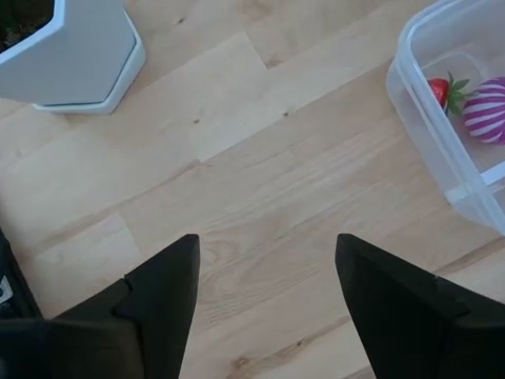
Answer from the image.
Prompt: If you stood in front of the camera looking at it, would the purple striped ball be on your right?
Response: no

Prompt: Trimming one side off the image so that the purple striped ball is cut out, which side goes, the right or left?
Response: right

